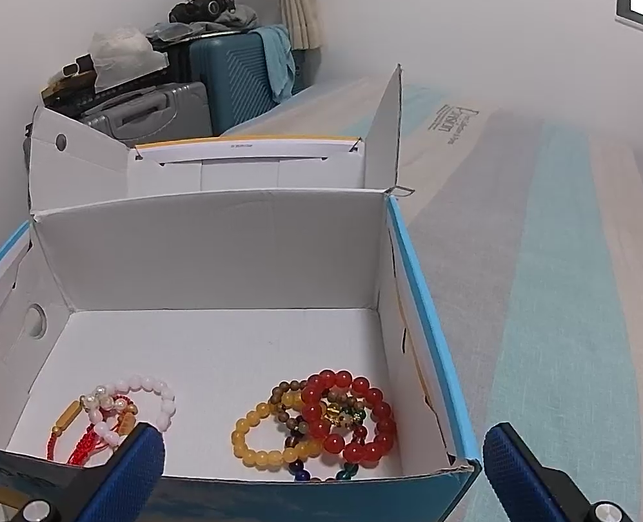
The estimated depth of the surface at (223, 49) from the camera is 94 cm.
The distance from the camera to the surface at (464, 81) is 111 cm.
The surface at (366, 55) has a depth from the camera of 121 cm.
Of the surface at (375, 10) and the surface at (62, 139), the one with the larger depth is the surface at (375, 10).
